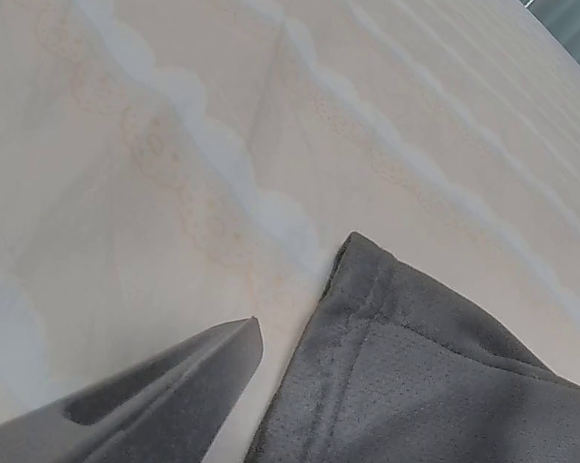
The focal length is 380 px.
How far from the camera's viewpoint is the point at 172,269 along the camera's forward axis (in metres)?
0.101

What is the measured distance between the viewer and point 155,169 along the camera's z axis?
111 millimetres

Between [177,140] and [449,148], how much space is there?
13.7 cm

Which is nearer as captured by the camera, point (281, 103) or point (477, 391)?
point (477, 391)

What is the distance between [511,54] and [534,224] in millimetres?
296

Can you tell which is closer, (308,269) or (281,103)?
(308,269)

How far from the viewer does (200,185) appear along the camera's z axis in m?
0.116

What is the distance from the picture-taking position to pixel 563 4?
2.898ft

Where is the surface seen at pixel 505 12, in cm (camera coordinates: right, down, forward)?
(34.8, -37.4, 50.8)

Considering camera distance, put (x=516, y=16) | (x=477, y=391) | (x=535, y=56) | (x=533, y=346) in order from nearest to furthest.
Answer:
(x=477, y=391) < (x=533, y=346) < (x=535, y=56) < (x=516, y=16)

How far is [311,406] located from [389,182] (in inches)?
3.61

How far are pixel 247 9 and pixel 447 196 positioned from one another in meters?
0.130

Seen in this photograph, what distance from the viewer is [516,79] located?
12.53 inches

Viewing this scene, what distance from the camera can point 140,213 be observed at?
0.104 metres

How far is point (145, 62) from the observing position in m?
0.126

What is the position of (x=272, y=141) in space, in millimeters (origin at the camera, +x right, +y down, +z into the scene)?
(-7, -31, 135)

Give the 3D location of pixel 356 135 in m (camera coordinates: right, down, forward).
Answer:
(0.027, -0.040, 0.157)

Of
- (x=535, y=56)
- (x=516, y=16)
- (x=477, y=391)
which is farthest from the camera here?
(x=516, y=16)

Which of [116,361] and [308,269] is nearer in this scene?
[116,361]

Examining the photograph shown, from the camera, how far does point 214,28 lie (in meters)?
0.151

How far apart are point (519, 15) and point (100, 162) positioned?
789mm

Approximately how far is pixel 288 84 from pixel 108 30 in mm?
72

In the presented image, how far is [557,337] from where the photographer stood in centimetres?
14.7
